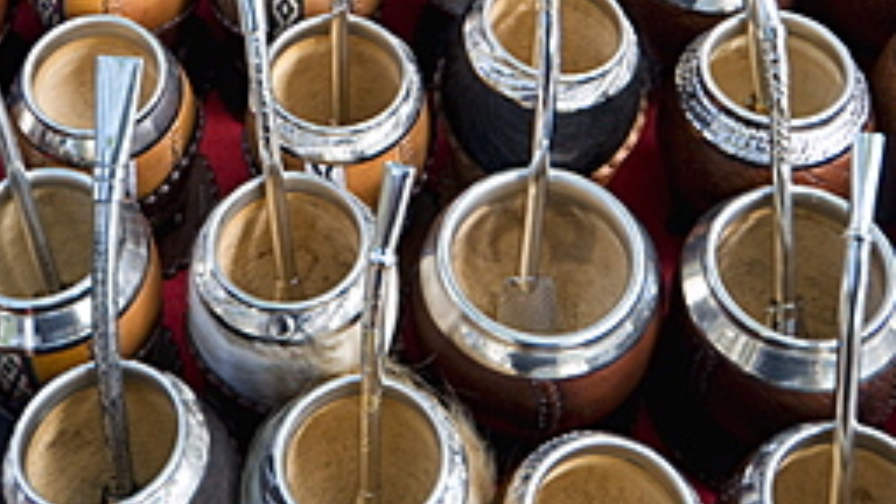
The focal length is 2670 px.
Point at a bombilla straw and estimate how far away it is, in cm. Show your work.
Position in the image: (106, 253)
Edges: (113, 54), (113, 502)
Size in the image = 502 - 54 = 448 px
True size ≈ 14.9 cm
Distance = focal length * true size / size in the image = 2670 * 14.9 / 448 = 88.8 cm
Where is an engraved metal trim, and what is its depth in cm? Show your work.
Position in the image: (533, 344)
Edges: (418, 278), (659, 299)
Size in the image = sqrt((659 - 418)^2 + (299 - 278)^2) = 242 px
True size ≈ 8.6 cm
Distance = focal length * true size / size in the image = 2670 * 8.6 / 242 = 94.9 cm
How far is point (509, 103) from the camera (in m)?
1.04
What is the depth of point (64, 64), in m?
1.08
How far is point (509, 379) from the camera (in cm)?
94.7
